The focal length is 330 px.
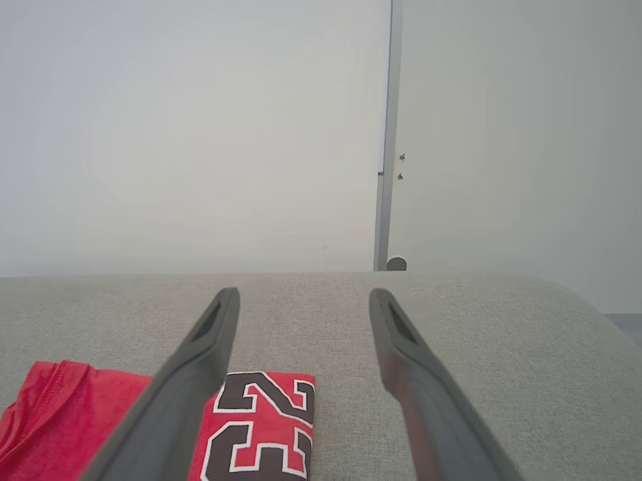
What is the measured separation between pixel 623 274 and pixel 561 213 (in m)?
0.22

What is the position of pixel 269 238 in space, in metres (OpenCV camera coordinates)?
(-0.106, -0.003, 0.668)

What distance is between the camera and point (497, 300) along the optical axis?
0.42 metres

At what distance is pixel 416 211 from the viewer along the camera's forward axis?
683 mm

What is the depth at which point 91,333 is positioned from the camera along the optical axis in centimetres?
35.4

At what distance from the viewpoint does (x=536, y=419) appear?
0.27 meters

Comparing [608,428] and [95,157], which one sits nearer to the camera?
[608,428]

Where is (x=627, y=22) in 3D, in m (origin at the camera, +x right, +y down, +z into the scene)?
(0.497, -0.354, 0.536)

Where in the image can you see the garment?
[67, 414]

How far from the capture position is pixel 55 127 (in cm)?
57.7

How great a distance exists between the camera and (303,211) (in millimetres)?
642

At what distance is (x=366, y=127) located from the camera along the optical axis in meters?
0.57

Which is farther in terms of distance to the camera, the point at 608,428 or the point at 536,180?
the point at 536,180

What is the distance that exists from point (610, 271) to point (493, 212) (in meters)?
0.31

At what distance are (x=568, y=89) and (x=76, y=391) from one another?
79.2cm

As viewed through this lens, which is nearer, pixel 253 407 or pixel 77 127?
pixel 253 407

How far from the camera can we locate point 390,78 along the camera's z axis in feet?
1.81

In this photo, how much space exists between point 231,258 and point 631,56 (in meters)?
0.80
